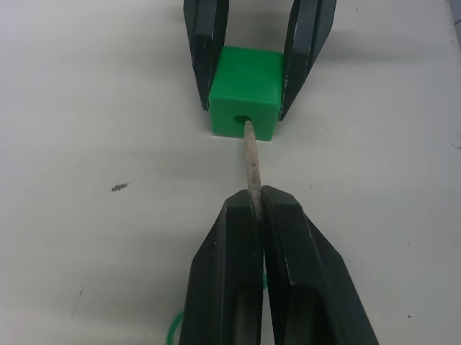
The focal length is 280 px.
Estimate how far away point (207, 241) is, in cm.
7.1
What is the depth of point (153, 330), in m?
0.10
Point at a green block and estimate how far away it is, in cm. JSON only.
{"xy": [245, 91], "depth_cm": 11.4}
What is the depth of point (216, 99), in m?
0.11
